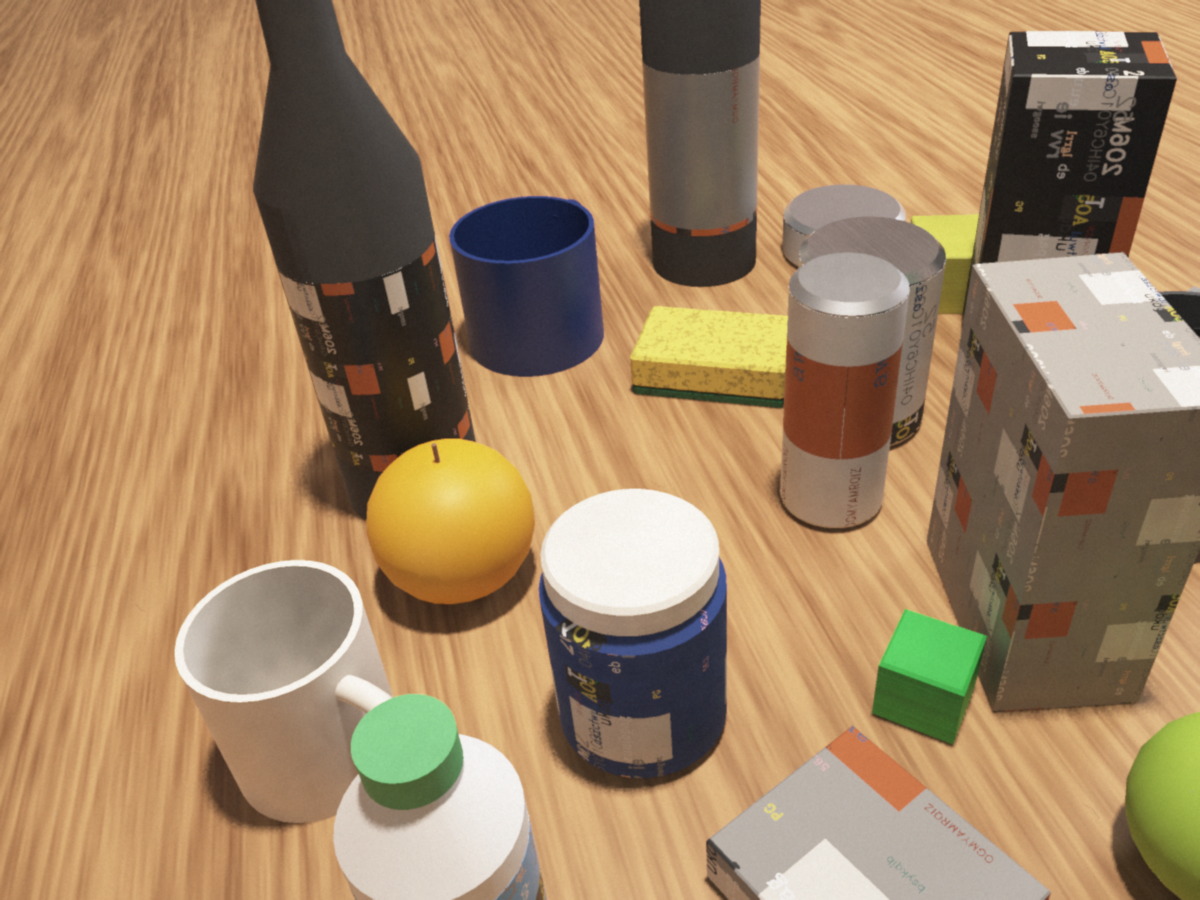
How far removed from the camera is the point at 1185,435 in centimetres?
34.0

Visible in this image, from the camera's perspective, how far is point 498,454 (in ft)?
1.62

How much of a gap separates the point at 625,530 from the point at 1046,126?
0.32m

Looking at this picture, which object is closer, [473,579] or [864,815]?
[864,815]

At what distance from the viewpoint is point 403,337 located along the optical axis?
484 millimetres

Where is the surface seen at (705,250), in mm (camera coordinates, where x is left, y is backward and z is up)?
(-73, -707, 138)

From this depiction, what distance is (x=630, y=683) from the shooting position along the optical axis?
37.7 cm

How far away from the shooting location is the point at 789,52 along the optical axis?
109.5 centimetres

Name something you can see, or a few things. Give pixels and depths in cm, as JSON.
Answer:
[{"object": "jar", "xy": [636, 631], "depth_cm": 36.3}, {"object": "box", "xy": [1072, 144], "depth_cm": 51.8}]

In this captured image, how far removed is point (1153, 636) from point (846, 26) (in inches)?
36.47

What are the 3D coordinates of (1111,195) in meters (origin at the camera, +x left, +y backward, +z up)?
(-0.264, -0.528, 0.131)

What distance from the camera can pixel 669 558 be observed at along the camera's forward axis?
37.5 centimetres

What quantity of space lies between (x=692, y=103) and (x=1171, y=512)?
398 mm

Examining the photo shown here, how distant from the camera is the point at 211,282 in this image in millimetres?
790

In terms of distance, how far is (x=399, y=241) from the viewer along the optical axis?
0.46 m

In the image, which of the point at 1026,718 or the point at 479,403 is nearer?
the point at 1026,718

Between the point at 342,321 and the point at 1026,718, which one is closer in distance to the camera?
the point at 1026,718

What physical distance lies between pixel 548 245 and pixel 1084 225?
12.94 inches
